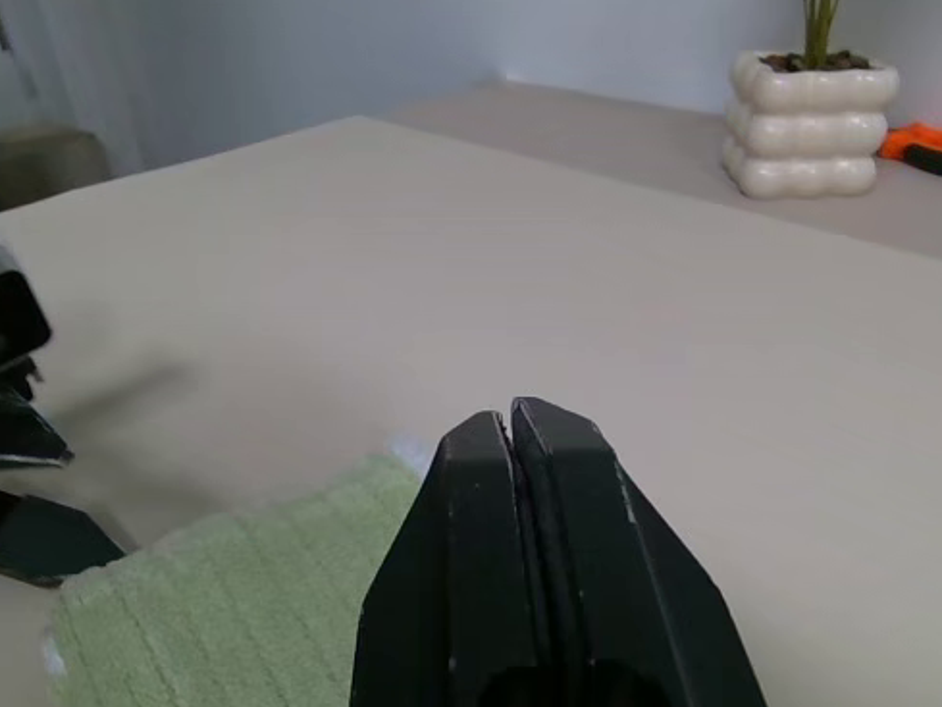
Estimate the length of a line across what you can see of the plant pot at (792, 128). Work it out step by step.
Real size ≈ 9.7 cm
Endpoints: (727, 122), (883, 137)
Size in the image = sqrt((883 - 727)^2 + (137 - 122)^2) = 157 px
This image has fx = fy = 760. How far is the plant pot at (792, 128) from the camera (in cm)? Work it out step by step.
Depth = focal length * real size / size in the image = 760 * 9.7 / 157 = 47.0 cm
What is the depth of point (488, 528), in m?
0.067
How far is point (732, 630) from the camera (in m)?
0.063
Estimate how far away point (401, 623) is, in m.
0.063
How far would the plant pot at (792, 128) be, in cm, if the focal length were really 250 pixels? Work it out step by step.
Depth = focal length * real size / size in the image = 250 * 9.7 / 157 = 15.4 cm
